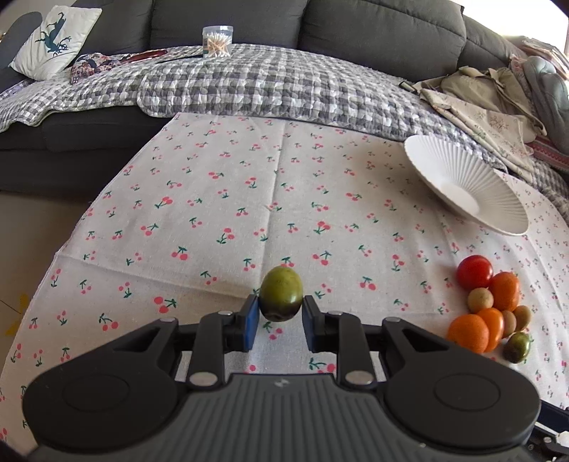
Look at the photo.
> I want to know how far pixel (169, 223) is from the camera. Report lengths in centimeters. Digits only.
22
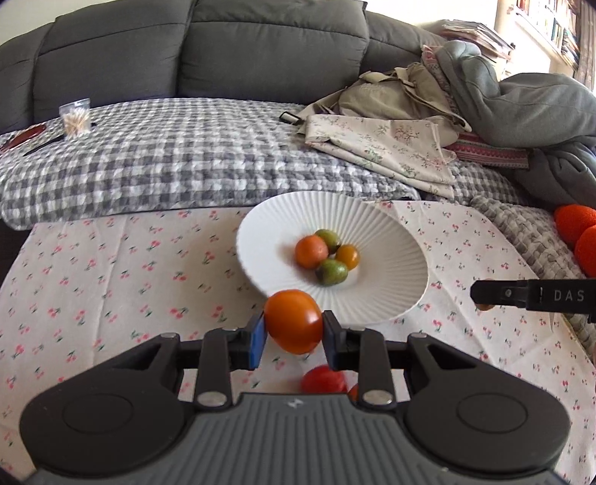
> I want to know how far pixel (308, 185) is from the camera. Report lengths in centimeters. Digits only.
42
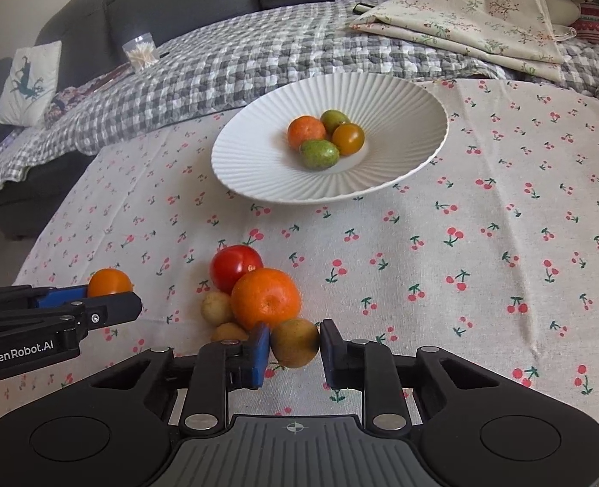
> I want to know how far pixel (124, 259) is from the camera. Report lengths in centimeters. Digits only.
29
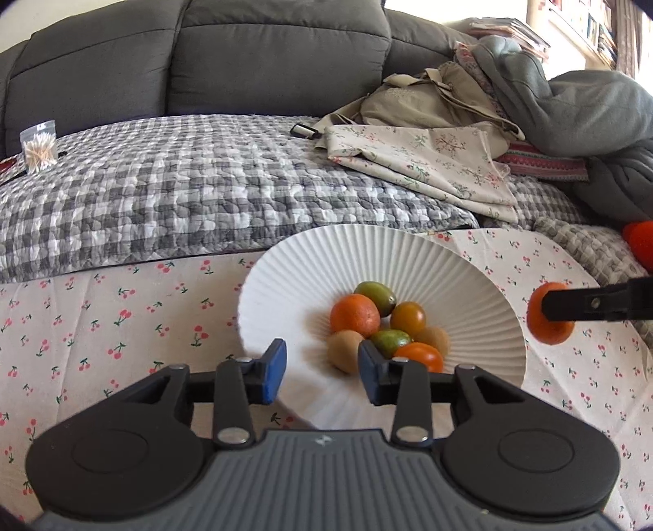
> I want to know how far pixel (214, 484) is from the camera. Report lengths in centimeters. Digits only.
4
